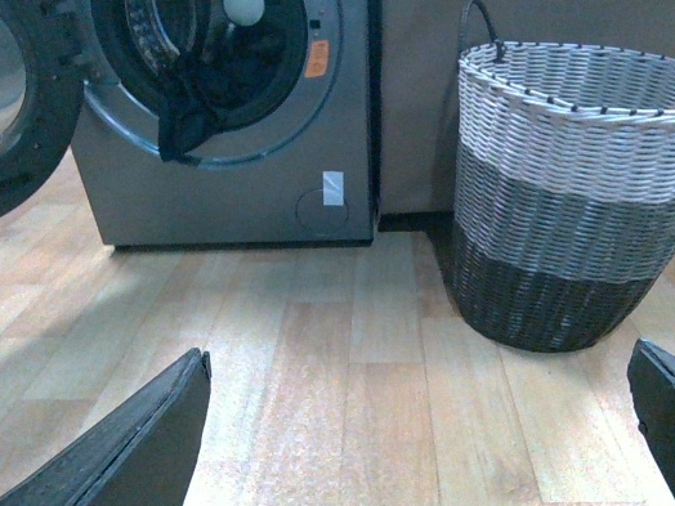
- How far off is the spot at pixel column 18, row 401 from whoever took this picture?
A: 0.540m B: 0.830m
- B
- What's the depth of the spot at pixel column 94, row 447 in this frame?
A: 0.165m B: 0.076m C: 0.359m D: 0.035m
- B
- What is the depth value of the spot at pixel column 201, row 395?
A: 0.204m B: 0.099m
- B
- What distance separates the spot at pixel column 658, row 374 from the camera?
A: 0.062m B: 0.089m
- B
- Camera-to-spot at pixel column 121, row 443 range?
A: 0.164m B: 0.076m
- B
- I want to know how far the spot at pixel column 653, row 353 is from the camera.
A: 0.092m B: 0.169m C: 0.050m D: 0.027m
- A
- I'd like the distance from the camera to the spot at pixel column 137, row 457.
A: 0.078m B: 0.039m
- A
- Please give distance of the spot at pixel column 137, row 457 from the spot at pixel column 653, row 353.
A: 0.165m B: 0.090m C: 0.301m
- B
